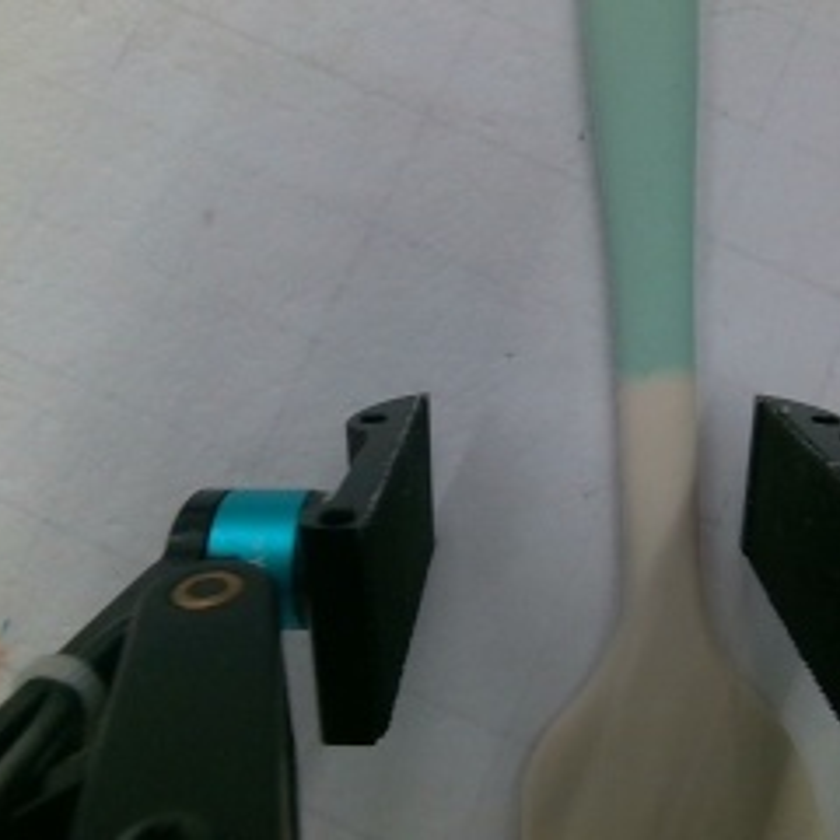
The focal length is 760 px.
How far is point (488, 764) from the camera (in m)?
0.106
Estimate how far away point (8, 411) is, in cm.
10.9
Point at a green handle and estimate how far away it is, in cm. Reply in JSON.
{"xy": [649, 190], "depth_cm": 11.6}
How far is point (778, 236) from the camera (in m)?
0.118
